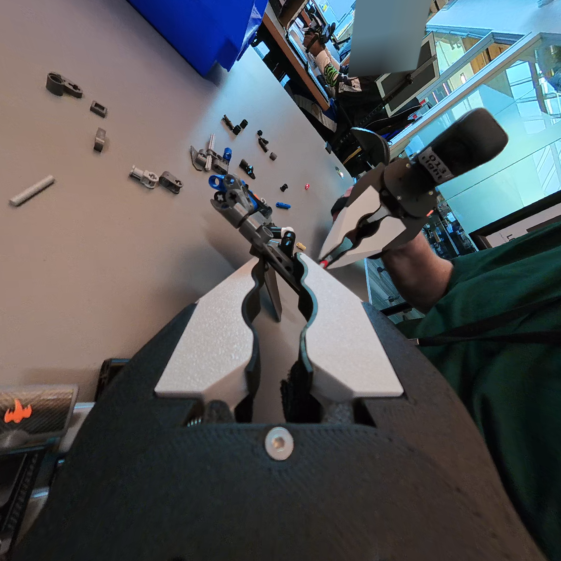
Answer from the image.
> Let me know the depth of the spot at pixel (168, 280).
14.5 cm or so.
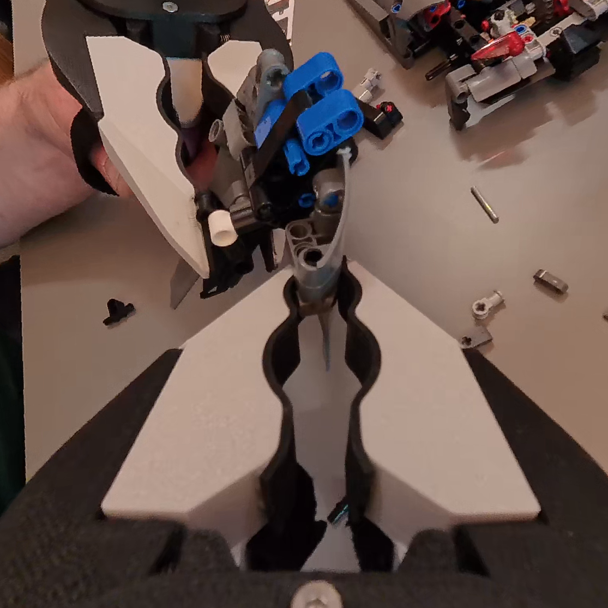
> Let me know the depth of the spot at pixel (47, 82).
23.2 cm or so.
